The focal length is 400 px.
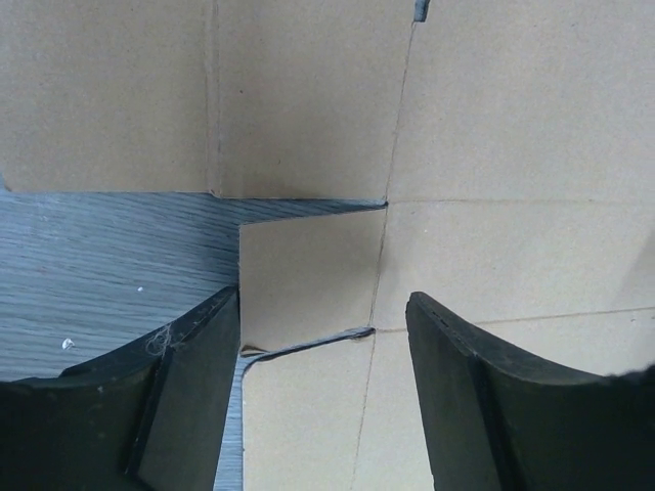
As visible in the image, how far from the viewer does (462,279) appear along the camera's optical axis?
178 mm

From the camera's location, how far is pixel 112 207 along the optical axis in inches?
5.09

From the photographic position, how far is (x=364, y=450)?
0.691 ft

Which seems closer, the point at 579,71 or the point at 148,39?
the point at 148,39

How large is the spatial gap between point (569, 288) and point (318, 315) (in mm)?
128

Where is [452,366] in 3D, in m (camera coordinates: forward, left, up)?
(0.095, -0.029, -0.028)

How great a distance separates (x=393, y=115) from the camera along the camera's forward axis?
0.140 meters

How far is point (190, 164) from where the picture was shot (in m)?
0.130

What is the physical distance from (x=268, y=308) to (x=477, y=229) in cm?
9.3

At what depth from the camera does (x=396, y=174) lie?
0.149m

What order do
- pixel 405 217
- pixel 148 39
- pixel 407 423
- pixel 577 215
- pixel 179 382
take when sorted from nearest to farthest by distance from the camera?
pixel 179 382 < pixel 148 39 < pixel 405 217 < pixel 577 215 < pixel 407 423

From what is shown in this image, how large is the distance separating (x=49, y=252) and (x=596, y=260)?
0.232 m

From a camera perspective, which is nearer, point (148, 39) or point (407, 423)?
point (148, 39)

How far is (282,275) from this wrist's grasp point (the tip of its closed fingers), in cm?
1.7

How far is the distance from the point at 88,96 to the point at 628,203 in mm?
222

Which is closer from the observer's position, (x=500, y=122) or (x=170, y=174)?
(x=170, y=174)

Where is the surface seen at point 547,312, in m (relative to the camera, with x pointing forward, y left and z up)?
(0.201, -0.110, -0.033)

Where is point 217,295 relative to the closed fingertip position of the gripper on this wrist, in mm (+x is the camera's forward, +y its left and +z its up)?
(-15, 35, 1)

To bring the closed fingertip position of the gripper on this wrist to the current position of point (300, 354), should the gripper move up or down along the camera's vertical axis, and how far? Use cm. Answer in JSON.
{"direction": "down", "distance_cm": 2.9}

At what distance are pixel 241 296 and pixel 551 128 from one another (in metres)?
0.138

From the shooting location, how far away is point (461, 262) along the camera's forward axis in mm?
174

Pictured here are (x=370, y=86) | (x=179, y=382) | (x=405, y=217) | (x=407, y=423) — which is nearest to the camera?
(x=179, y=382)

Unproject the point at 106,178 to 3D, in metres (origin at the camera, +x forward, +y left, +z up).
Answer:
(0.125, 0.070, 0.022)

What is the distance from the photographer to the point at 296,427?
0.191m

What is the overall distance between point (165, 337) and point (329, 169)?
78 millimetres

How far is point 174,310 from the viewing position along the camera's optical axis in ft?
0.491

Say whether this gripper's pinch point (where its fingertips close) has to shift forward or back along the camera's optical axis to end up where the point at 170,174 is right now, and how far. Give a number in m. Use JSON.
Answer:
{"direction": "back", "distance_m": 0.020}
